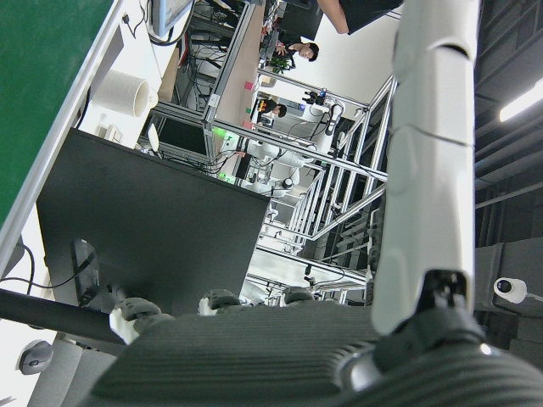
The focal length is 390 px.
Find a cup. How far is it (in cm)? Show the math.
Pixel: (123, 92)
Opposite edges: (117, 111), (129, 74)
Span in the image = √((129 - 117)² + (111 - 74)²) = 39 px
Physical span ≈ 8.2 cm
Distance from the camera = focal length · physical span / span in the image = 390 · 8.2 / 39 = 82.0 cm
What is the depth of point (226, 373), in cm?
6.3
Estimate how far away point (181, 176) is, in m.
0.483
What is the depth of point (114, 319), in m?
0.183
